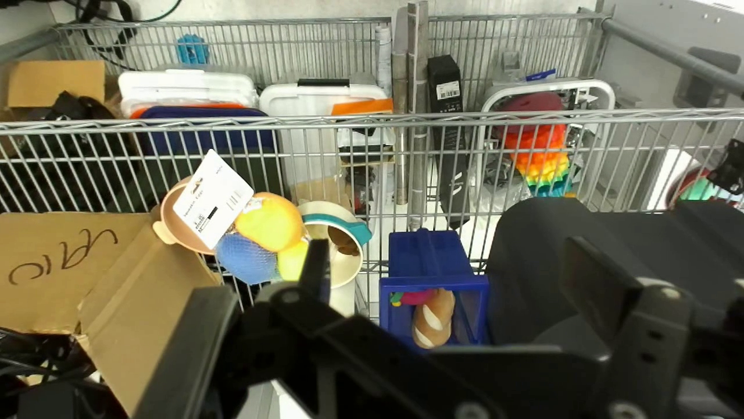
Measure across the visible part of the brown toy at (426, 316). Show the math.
Actual span ≈ 5.7 cm
Edge pixels: (413, 315), (450, 320)
Apparent span = √((450 - 413)² + (320 - 315)²) = 37 px
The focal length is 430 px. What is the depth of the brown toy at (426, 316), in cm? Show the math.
Depth = focal length × actual span / apparent span = 430 × 5.7 / 37 = 66.2 cm
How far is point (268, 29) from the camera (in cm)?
106.1
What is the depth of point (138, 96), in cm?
92.4
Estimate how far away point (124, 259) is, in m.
0.51
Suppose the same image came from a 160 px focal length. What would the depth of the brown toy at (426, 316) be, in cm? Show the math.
Depth = focal length × actual span / apparent span = 160 × 5.7 / 37 = 24.6 cm
